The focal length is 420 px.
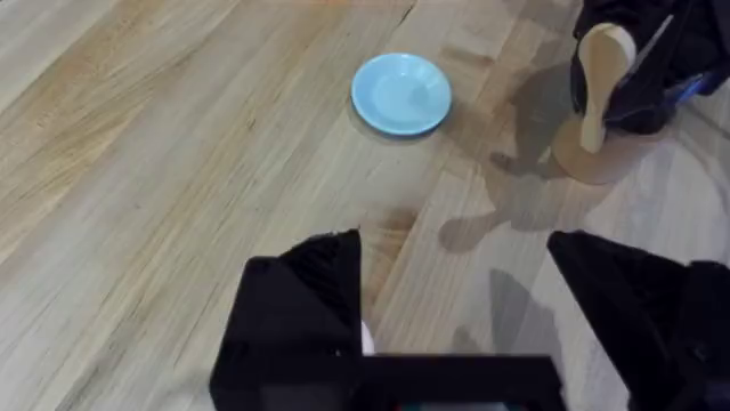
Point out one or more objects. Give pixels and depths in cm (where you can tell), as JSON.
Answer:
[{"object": "wooden container", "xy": [594, 160]}, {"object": "spoon", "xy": [599, 79], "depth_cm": 22.0}]

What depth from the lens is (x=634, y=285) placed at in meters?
0.18

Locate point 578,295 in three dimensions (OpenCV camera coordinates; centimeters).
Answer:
(10.5, 4.1, 20.1)

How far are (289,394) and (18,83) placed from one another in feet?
1.23

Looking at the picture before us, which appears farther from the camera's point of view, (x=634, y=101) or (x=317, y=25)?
(x=317, y=25)

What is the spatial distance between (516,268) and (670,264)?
0.361 ft

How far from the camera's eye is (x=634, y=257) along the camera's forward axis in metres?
0.19

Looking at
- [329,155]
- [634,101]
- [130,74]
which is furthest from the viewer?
[130,74]

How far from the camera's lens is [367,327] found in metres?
0.27

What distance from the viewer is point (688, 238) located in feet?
0.99

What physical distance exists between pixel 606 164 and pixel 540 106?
79mm

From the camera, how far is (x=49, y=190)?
295 millimetres

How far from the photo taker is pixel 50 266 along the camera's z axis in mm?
274

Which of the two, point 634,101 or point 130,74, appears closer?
point 634,101

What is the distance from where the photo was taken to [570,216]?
0.31 m

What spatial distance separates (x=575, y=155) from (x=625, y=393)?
0.16 metres

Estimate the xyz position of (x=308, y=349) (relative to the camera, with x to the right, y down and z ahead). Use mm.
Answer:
(-14, 36, 107)

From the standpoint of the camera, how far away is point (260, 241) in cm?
28.7
